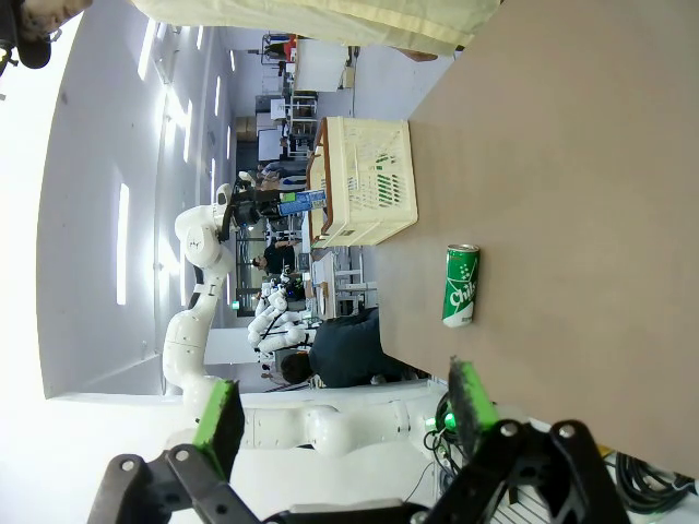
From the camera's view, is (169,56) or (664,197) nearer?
(664,197)

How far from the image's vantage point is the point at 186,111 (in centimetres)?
433.0

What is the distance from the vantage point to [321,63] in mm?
4658

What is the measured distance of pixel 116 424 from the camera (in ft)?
5.406

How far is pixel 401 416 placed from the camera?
966 millimetres

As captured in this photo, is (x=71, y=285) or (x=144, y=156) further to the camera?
(x=144, y=156)

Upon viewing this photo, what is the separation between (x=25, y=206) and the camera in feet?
5.583

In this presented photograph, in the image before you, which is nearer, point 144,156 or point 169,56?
point 144,156

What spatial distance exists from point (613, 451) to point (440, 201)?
0.547 metres

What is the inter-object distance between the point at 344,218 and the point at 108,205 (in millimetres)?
2672

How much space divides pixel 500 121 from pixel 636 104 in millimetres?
254

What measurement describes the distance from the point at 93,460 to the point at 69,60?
7.985 ft

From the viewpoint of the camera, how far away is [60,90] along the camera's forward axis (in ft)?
5.876

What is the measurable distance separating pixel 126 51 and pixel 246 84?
2625mm

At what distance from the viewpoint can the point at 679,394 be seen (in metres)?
0.252

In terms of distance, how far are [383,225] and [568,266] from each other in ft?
1.754

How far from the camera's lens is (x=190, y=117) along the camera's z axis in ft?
14.543

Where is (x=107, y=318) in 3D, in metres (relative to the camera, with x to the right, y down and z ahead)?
(-1.863, 0.378, 2.616)

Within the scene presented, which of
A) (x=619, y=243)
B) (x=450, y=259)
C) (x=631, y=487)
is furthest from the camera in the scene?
(x=450, y=259)

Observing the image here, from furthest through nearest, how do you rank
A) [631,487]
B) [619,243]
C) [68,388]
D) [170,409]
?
[68,388] → [170,409] → [631,487] → [619,243]

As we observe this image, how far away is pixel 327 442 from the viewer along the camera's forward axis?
0.875 meters

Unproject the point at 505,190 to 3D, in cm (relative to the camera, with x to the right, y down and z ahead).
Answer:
(22.7, -11.5, 54.0)

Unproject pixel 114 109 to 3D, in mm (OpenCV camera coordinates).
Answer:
(-1941, -1310, 2650)
